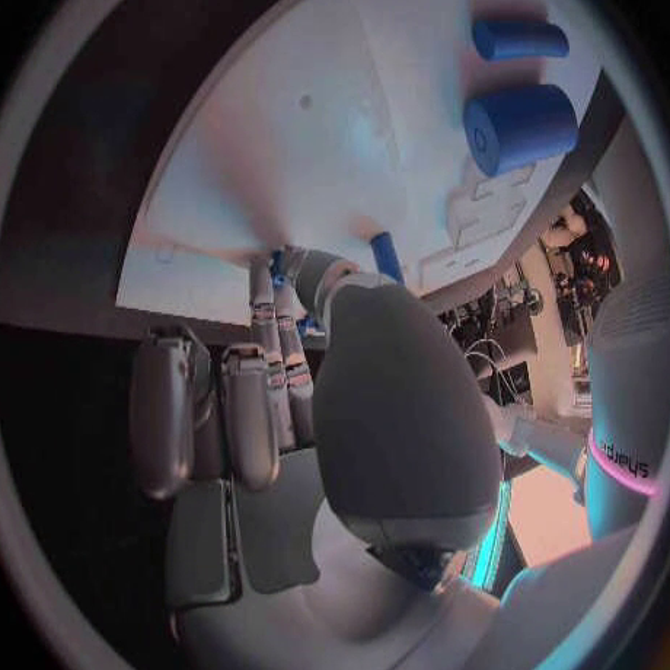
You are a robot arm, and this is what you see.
Judge whether the point at (493, 198) lies more than 3 in away from the camera.
=> yes
Is distance camera to the point at (424, 155) smaller than 2 in?
=> no
Which has more distance from the camera: the point at (440, 222) or the point at (280, 160)?
=> point at (440, 222)
Okay, the point at (395, 133) versus the point at (485, 257): which one's closer to the camera?
=> point at (395, 133)
Work out how far the point at (169, 219) is from the camera's viewpoint. [inches] No need to be exact. Leave out the unit.
=> 3
how far apart the point at (169, 219) and the point at (485, 257)
[inches] No need to be exact. Leave out the unit.
=> 15
how far apart the point at (280, 160) and the point at (395, 133)
[inches] No need to be exact. Leave out the unit.
=> 2
